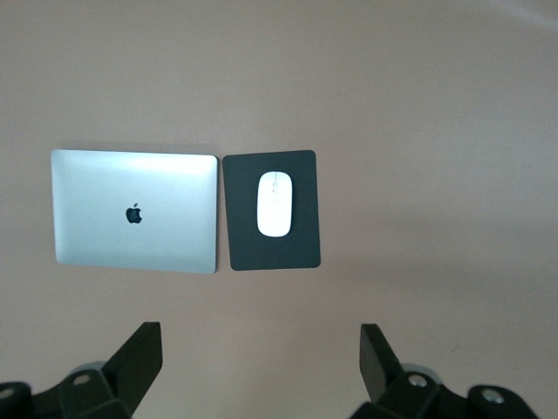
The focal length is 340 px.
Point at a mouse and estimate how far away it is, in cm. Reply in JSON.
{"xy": [275, 202], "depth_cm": 57.6}
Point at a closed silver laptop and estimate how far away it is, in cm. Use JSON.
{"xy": [135, 210], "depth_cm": 60.3}
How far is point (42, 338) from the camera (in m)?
0.654
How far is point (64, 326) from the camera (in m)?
0.649
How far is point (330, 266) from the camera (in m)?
0.607
